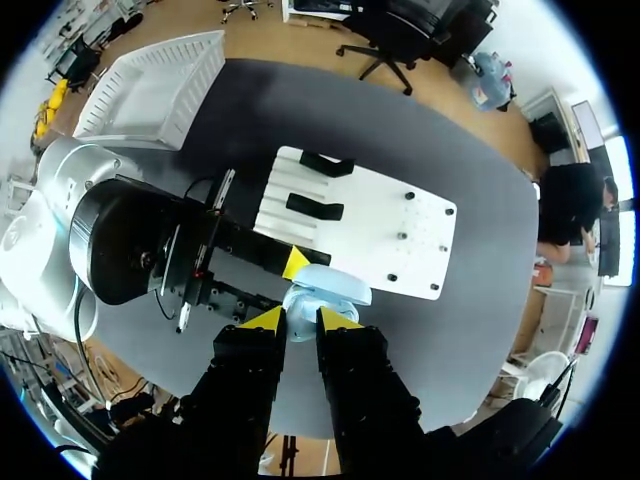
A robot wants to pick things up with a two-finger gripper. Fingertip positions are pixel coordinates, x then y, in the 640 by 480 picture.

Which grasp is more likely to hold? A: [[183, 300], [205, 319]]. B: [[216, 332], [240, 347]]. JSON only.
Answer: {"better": "A", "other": "misses"}

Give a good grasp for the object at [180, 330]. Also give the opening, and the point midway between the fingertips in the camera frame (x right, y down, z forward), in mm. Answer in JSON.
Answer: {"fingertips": [[182, 302], [207, 318]], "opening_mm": 28, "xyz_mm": [-98, 67, 156]}

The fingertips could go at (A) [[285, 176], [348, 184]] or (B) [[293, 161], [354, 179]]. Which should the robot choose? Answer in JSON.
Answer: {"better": "B", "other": "slips"}

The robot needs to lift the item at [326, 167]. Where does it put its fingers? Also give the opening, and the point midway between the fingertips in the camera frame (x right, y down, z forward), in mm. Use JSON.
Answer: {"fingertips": [[321, 182], [328, 154]], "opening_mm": 42, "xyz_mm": [22, -87, 273]}

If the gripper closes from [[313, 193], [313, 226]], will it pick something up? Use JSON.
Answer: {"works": true}

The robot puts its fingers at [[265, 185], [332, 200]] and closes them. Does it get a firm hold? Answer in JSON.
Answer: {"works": false, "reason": "finger_hits_object"}

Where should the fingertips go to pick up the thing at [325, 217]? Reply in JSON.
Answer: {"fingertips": [[308, 225], [317, 194]]}

